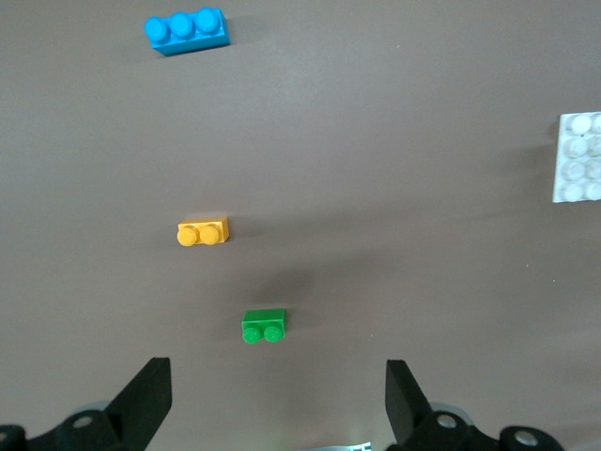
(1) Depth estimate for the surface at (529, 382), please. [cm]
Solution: Around 61.5 centimetres.
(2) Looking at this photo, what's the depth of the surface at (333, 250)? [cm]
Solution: Around 55.6 centimetres.
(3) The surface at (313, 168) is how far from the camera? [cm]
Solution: Around 52.7 centimetres.
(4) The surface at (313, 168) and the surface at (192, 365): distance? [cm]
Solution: Around 37.6 centimetres.
